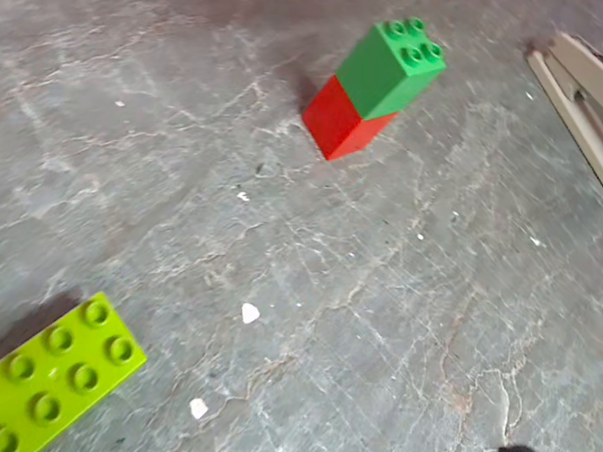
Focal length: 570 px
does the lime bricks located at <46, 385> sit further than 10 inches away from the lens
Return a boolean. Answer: False
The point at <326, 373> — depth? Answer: About 11 inches
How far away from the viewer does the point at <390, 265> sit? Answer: About 13 inches
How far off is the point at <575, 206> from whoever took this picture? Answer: About 17 inches
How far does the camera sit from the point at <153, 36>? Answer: About 13 inches
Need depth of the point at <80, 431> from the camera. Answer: About 9 inches
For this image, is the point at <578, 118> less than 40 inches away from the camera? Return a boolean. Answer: True
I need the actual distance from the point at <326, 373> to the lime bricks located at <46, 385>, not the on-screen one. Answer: About 5 inches
